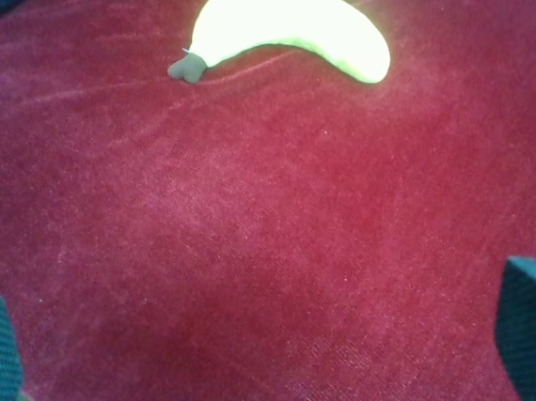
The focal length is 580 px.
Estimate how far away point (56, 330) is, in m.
0.373
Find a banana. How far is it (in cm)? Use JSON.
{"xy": [247, 16], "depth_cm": 48.9}
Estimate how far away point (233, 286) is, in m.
0.384
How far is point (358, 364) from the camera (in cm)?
35.2
